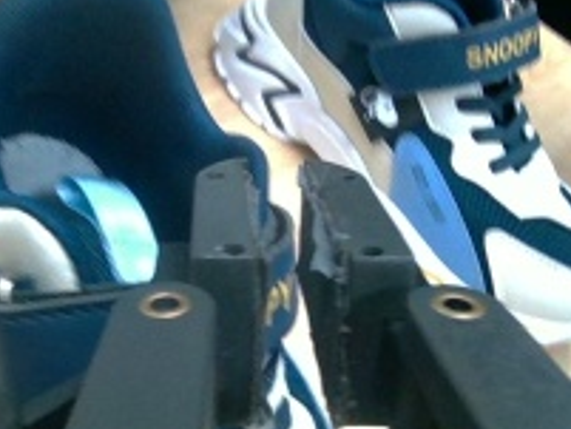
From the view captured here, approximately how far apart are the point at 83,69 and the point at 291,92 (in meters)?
0.143

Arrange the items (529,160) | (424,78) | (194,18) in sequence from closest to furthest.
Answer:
(424,78) < (529,160) < (194,18)

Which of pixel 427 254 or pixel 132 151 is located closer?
pixel 132 151

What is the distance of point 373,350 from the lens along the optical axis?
0.292 feet

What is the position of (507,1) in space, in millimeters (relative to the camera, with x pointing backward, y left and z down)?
(-272, -94, -91)

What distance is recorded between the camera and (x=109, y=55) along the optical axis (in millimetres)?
156

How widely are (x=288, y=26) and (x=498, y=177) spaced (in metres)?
0.112

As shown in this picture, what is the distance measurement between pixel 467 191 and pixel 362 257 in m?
0.172

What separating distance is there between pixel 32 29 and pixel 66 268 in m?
0.070

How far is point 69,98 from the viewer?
0.524ft

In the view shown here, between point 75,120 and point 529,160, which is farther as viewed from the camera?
point 529,160

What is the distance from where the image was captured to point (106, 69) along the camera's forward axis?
15.9cm

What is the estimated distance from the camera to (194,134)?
165mm

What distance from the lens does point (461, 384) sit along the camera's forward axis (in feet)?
0.215

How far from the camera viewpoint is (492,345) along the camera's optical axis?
2.84 inches

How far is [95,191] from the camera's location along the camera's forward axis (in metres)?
0.159

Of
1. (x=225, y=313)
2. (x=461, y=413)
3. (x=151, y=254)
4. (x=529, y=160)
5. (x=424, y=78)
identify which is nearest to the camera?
(x=461, y=413)

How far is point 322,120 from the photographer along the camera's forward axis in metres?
0.280

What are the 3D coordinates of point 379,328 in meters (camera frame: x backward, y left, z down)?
(-0.088, -0.013, 0.016)

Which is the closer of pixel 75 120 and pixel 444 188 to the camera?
pixel 75 120

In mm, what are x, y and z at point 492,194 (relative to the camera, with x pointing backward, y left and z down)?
(-249, -81, -8)

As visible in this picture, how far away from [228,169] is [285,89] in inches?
6.87

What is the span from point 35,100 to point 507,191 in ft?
0.593
